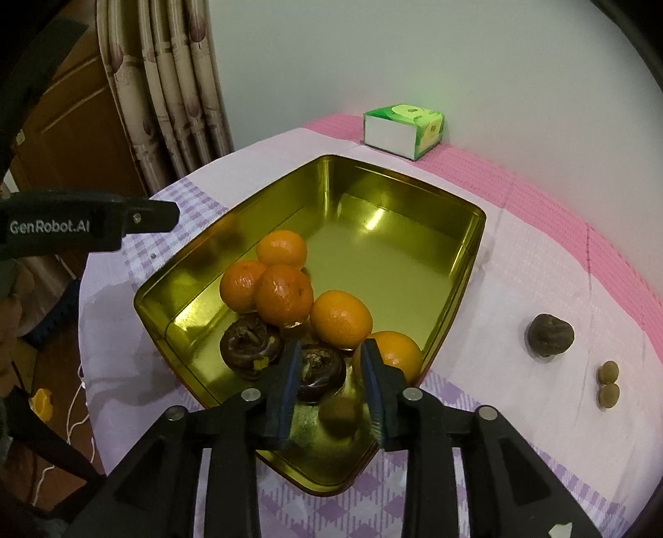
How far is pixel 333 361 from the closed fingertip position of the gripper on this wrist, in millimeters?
15

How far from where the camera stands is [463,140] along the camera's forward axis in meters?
0.367

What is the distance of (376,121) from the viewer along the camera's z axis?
1.098 ft

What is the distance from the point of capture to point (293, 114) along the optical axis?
0.618m

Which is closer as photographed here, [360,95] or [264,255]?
[264,255]

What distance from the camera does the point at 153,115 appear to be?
0.658m

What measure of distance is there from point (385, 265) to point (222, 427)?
0.178 meters

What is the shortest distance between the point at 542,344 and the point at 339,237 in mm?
199

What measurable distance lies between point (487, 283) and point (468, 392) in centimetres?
10.3

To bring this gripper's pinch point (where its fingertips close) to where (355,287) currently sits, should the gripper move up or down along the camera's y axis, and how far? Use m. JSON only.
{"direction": "up", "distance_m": 0.031}

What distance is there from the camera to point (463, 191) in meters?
0.291

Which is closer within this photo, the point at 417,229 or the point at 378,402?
the point at 378,402

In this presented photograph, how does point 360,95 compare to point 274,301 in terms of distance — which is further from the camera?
point 360,95

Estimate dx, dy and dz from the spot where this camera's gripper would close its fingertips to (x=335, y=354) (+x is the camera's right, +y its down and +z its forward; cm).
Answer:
(0.2, 0.7, 1.6)

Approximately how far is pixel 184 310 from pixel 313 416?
13.3cm

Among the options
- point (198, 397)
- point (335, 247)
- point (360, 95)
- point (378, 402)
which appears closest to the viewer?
point (378, 402)

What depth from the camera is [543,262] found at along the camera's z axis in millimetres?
210

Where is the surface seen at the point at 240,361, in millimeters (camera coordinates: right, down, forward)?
(-53, 48, 140)

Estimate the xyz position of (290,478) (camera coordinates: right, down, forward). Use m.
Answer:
(-0.016, 0.080, 0.079)

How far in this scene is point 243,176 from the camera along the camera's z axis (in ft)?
1.053

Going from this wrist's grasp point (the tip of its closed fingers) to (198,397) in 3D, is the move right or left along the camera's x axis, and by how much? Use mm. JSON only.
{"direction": "left", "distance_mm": 64}

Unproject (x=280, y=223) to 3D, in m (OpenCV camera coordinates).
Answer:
(-0.049, -0.056, 0.245)

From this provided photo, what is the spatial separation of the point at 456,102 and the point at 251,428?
507 millimetres

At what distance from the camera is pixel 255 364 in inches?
5.54

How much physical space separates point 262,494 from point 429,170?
1.333 feet

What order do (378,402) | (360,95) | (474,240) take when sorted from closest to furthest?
(378,402) → (474,240) → (360,95)

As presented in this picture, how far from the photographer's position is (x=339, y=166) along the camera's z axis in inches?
9.84
